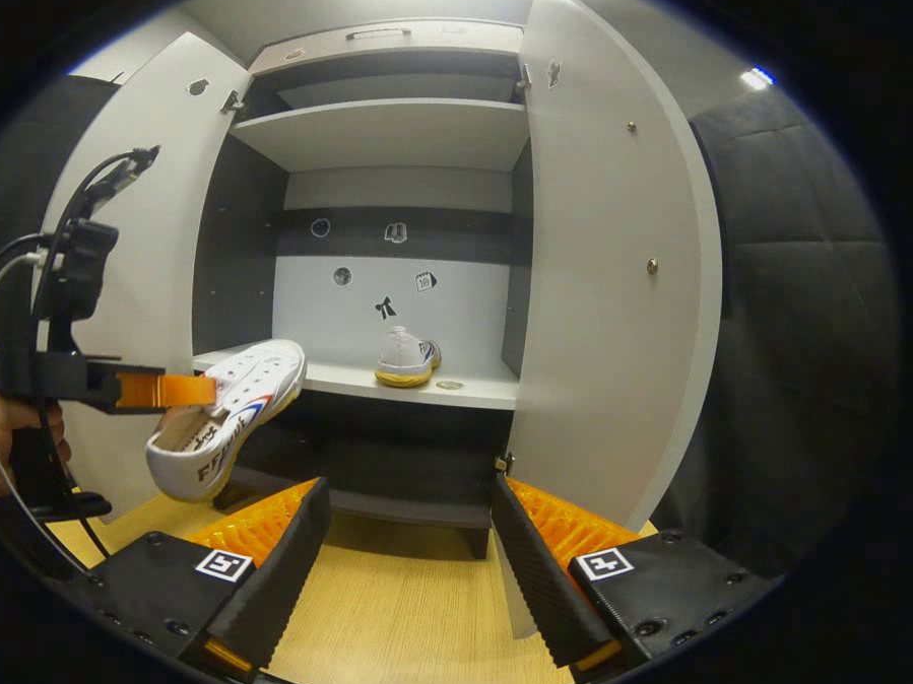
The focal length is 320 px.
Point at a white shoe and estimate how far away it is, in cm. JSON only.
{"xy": [407, 356], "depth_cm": 37.1}
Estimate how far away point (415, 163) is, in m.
0.546
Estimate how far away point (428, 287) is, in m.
0.612
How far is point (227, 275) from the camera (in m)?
0.470
